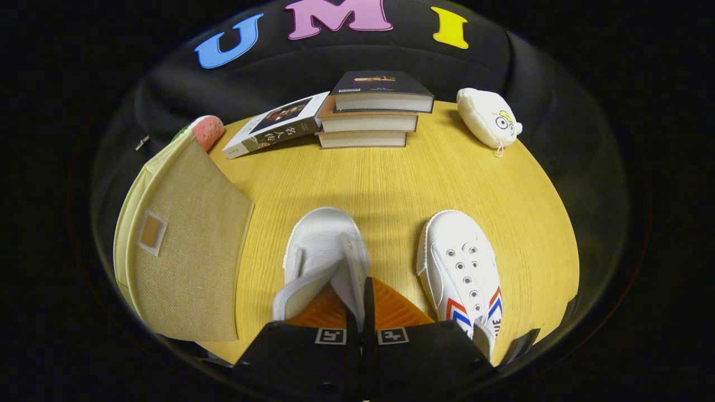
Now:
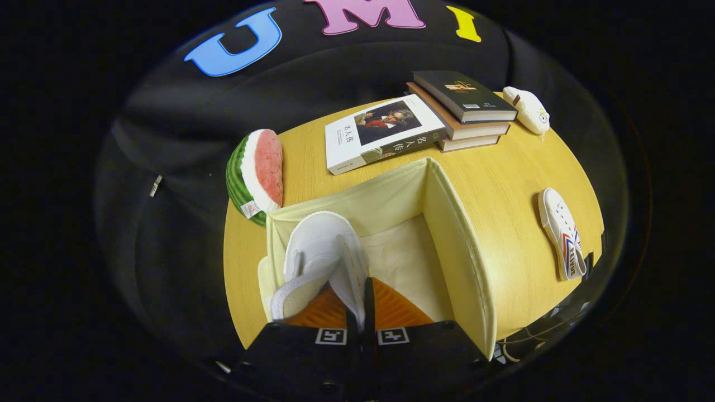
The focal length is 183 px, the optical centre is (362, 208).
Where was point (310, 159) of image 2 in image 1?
hidden
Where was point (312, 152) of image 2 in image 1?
hidden
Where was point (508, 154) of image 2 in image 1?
[416, 161]
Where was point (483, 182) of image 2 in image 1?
[343, 184]
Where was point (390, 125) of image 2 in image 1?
[278, 117]
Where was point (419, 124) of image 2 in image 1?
[296, 115]
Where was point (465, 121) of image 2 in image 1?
[342, 109]
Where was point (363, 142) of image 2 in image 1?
[252, 131]
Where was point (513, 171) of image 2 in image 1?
[407, 180]
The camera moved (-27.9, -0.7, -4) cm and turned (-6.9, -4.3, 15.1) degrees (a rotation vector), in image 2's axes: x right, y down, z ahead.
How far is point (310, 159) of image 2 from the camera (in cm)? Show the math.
In image 1: hidden, so can't triangulate
Depth ~ 45.2 cm
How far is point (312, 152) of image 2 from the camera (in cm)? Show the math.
In image 1: hidden, so can't triangulate
Depth ~ 46.2 cm
